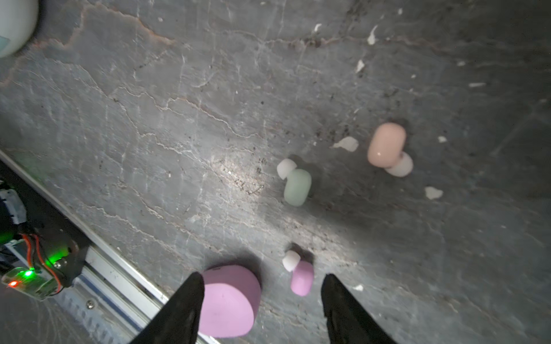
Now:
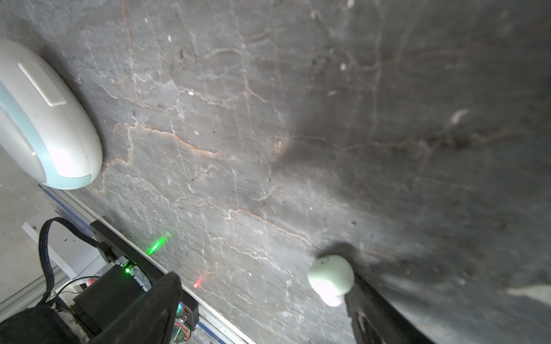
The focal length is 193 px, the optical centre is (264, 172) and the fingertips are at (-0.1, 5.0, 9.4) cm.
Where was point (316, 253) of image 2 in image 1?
[232, 136]
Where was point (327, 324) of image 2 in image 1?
[229, 217]
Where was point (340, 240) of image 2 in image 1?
[251, 120]
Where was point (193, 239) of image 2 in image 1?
[116, 140]
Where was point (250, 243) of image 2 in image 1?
[179, 135]
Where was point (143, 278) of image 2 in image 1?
[19, 206]
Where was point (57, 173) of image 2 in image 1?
out of view
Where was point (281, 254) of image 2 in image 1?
[205, 142]
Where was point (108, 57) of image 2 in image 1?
out of view
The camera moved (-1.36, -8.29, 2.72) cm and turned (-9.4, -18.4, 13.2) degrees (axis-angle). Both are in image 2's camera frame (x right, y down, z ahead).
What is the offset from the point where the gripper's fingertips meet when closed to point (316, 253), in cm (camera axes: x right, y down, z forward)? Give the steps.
In image 1: (232, 136)
Lens distortion: small
With the camera's turn undone = (232, 136) rotated by (9.4, 18.4, -13.2) degrees = (283, 104)
Shift in y = 104 - 253 = -149 px
Pixels from centre = 104 - 172 = -68 px
Depth = (focal length * move down - pixels from centre * move ahead) / shift = (193 * (-8.29) - (-68) * 2.72) / (-149) = (-1599.97 - (-184.96)) / (-149) = -1415.01 / (-149) = 9.5 cm
Right of the camera ~ 2.6 cm
Down from the camera ~ 3.8 cm
Offset = (right, down, depth) - fingertips = (2.6, 3.8, 9.5) - (-0.1, 5.0, 9.4) = (2.7, -1.2, 0.1) cm
Would the fingertips close on that exact spot? maybe
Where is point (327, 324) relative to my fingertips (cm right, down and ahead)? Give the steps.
In image 1: (229, 217)
Lens distortion: small
With the camera's turn undone = (229, 217) rotated by (9.4, 18.4, -13.2) degrees = (299, 184)
Shift in y = 184 - 324 = -140 px
Pixels from centre = 184 - 172 = 12 px
Depth = (focal length * move down - pixels from centre * move ahead) / shift = (193 * (-8.29) - 12 * 2.72) / (-140) = (-1599.97 - 32.64) / (-140) = -1632.61 / (-140) = 11.7 cm
Right of the camera ~ 3.9 cm
Down from the camera ~ 8.7 cm
Offset = (right, down, depth) - fingertips = (3.9, 8.7, 11.7) - (-0.1, 5.0, 9.4) = (4.0, 3.7, 2.3) cm
Would the fingertips close on that exact spot? no
